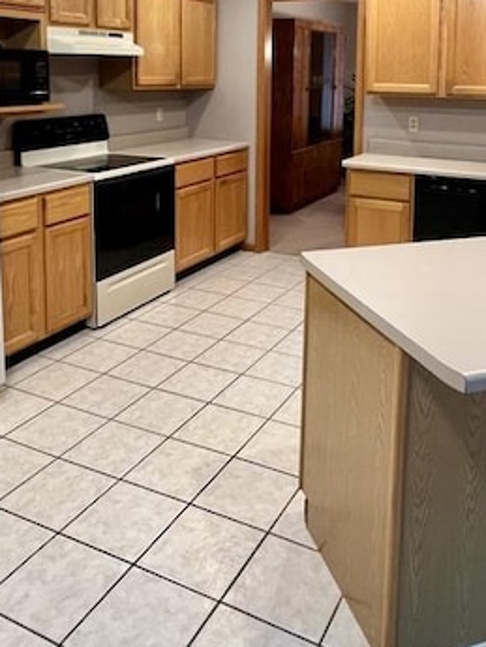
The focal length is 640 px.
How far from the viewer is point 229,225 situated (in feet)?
16.3

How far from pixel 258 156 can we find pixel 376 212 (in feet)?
4.17

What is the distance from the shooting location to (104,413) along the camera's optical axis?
2.96 meters

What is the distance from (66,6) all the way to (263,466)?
8.48ft

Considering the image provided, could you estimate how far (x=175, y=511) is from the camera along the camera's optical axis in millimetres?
2398

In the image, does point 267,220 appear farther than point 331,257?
Yes

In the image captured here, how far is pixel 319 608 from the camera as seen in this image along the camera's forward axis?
2.03 m

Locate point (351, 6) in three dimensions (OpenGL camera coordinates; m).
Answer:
(1.39, 4.00, -7.29)

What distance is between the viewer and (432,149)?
4361 mm

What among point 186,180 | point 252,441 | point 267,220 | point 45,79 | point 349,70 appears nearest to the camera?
point 252,441

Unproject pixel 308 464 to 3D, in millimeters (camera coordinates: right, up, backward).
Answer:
(220, -408, -2259)

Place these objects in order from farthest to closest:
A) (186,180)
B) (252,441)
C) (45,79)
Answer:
(186,180)
(45,79)
(252,441)

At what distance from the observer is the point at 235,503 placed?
2.43 m

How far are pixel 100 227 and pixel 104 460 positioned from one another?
1400 mm

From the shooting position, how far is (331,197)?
288 inches

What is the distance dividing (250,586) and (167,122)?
3.70m

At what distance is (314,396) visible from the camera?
6.95ft

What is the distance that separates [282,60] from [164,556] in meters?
4.74

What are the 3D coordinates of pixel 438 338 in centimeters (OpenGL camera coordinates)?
(42, -2, -140)

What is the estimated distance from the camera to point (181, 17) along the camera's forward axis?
426cm

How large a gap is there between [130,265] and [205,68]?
184cm

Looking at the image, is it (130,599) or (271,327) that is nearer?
(130,599)

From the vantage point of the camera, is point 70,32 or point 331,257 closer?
point 331,257
